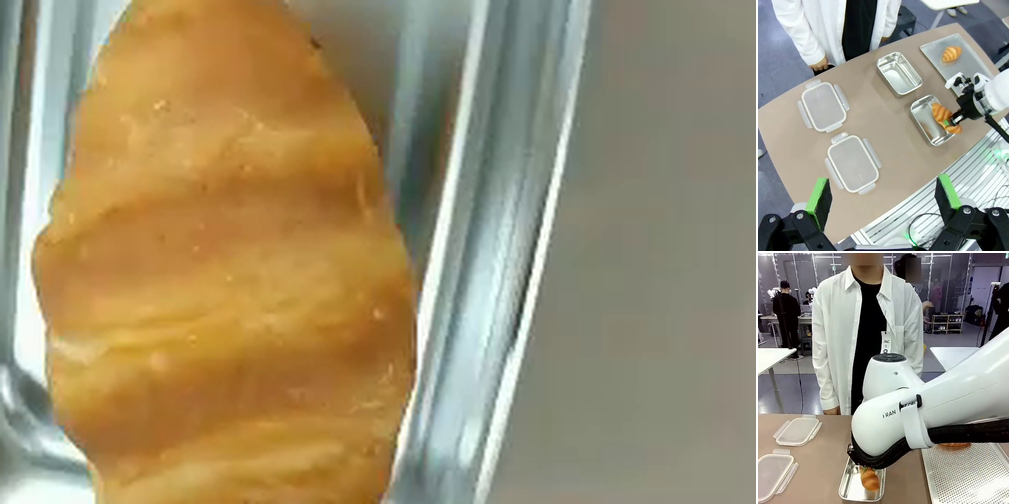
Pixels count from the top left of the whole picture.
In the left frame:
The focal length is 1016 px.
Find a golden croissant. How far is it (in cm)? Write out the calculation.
Position in the image: (227, 320)
Opposite edges: (46, 343), (399, 433)
Size in the image = sqrt((399 - 46)^2 + (433 - 343)^2) = 364 px
True size: about 4.2 cm
Distance from the camera = focal length * true size / size in the image = 1016 * 4.2 / 364 = 11.7 cm
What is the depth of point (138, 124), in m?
0.11
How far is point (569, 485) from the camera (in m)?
0.25
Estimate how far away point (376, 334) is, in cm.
11.2
